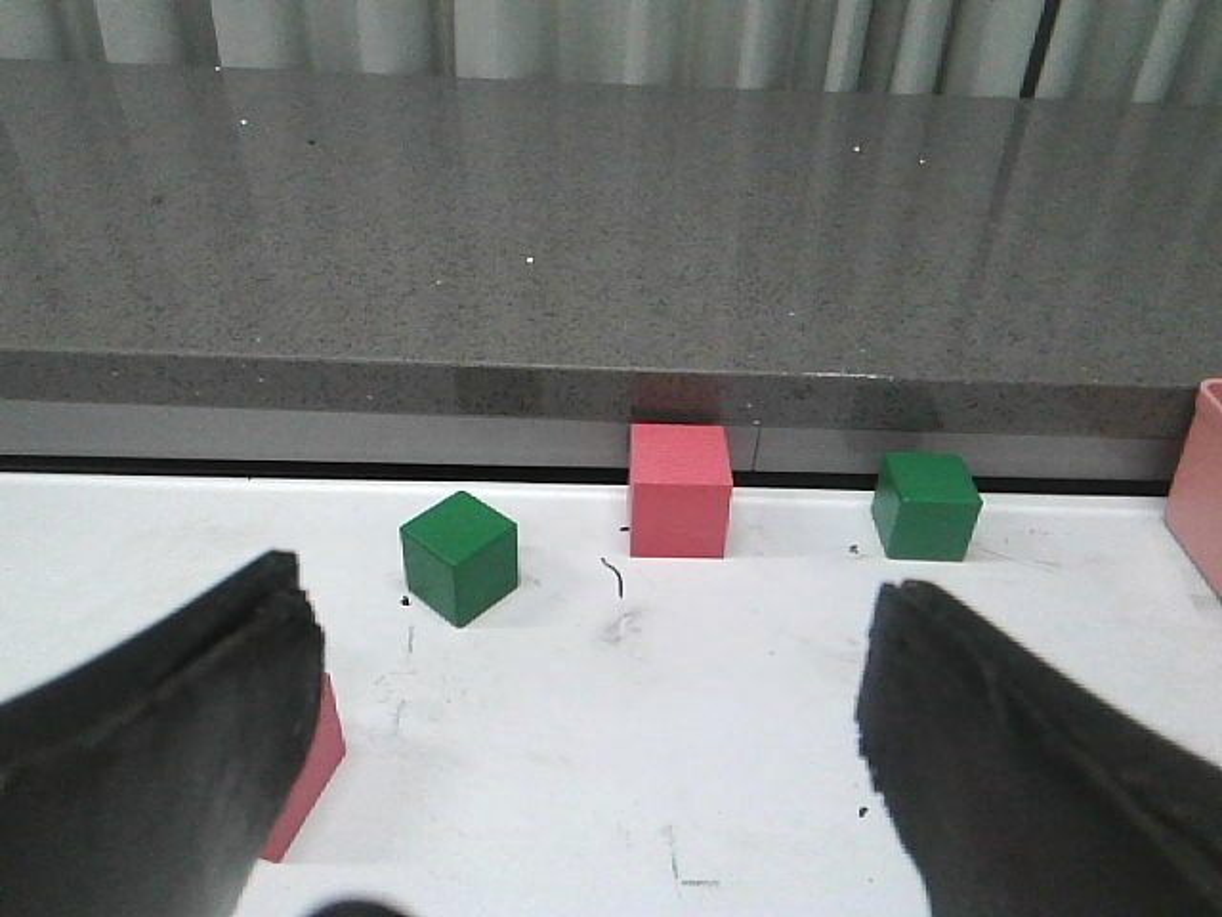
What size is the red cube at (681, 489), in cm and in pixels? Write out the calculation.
True size ≈ 8.2 cm
Edge pixels: (681, 425), (681, 556)
Size in the image = 556 − 425 = 131 px
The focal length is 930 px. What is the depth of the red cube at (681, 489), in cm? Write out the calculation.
Distance from the camera = focal length × true size ÷ size in the image = 930 × 8.2 ÷ 131 = 58.2 cm
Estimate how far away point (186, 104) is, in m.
0.983
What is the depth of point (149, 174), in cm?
81.9
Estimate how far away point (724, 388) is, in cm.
59.2
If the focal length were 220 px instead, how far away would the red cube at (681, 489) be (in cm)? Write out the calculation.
Distance from the camera = focal length × true size ÷ size in the image = 220 × 8.2 ÷ 131 = 13.8 cm
